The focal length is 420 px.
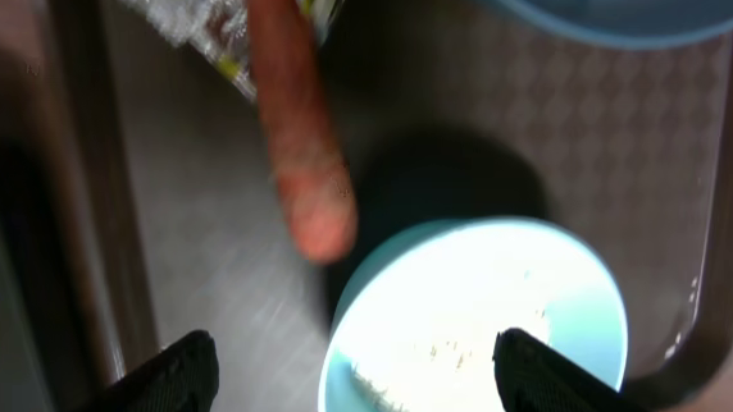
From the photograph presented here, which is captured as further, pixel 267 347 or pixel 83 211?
pixel 267 347

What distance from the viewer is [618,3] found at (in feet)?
0.540

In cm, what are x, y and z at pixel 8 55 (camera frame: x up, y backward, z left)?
(5.2, -13.8, 12.3)

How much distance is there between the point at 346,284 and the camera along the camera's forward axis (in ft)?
0.581

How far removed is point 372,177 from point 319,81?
0.048 m

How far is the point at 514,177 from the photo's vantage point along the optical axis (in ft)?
0.620

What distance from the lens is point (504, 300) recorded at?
188 millimetres

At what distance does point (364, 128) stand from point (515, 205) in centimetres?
7.9

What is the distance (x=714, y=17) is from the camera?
0.143 m

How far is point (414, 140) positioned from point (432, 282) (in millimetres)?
62

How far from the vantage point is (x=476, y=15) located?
170 millimetres

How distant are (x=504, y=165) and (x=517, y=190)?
0.53 inches

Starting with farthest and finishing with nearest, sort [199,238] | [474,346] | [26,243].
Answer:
[474,346]
[199,238]
[26,243]

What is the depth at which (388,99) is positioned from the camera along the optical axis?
169mm

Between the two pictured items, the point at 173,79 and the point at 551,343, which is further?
the point at 551,343

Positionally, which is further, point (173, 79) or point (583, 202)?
point (583, 202)

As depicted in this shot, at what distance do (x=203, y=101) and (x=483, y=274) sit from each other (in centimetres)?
13.6

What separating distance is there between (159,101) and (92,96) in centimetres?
2.1

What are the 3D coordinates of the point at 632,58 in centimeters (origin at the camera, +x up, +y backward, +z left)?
(6.7, -19.0, -12.0)

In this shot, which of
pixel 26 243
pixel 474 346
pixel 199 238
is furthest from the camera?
pixel 474 346

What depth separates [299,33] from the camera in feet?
0.445

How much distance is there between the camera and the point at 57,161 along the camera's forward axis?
14.7cm

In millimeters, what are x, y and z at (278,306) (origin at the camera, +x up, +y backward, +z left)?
(-43, -177, 37)
